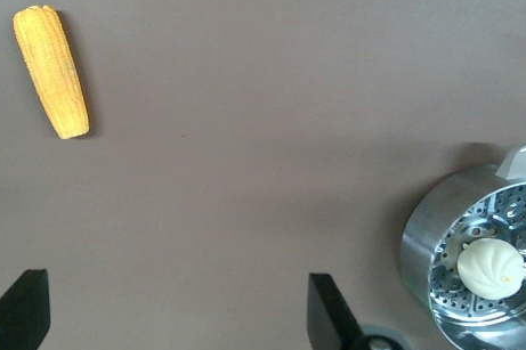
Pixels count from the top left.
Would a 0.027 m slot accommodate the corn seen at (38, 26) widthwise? No.
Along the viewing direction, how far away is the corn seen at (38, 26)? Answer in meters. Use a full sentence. The distance from the camera to the corn seen at (38, 26) is 0.486 m.
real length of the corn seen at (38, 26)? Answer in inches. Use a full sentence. In the real world, the longest dimension of the corn seen at (38, 26) is about 6.0 in.
